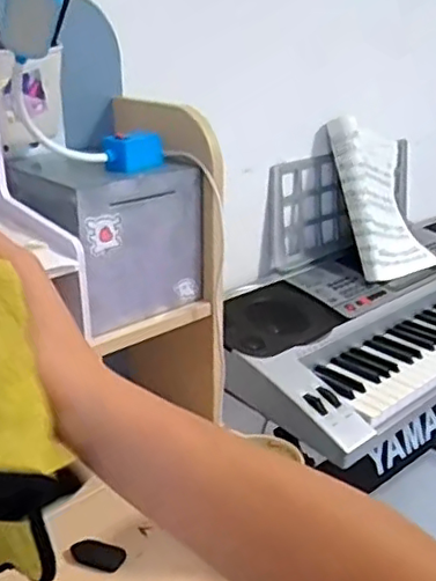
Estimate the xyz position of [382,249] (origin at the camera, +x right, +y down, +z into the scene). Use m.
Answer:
(0.318, -0.079, 1.288)

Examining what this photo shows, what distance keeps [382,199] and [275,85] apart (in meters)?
0.32

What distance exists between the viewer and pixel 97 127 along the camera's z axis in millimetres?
799

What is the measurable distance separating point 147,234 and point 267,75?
83.0 centimetres

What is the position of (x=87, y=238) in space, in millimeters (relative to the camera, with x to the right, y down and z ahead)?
(-122, -48, 638)

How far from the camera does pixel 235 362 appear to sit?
101.4cm

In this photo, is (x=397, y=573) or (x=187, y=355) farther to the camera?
(x=187, y=355)

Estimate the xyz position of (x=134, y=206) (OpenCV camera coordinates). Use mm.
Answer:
(-81, -82, 664)

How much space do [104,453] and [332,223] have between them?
42.81 inches

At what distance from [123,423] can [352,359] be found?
2.691 feet

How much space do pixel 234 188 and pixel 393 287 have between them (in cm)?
36.3

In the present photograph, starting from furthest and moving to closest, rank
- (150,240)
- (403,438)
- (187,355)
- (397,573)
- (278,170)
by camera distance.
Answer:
(403,438) → (278,170) → (187,355) → (150,240) → (397,573)

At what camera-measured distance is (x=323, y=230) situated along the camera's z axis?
1342 millimetres

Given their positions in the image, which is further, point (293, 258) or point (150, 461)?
point (293, 258)

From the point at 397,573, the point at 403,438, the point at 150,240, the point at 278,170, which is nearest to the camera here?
the point at 397,573

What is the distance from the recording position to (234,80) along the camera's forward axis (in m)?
1.45

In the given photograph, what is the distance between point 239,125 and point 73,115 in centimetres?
75.2

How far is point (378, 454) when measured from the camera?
53.33 inches

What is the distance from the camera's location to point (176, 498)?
1.031ft

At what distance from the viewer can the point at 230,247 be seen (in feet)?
4.30

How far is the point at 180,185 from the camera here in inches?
27.63

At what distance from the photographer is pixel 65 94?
2.445ft
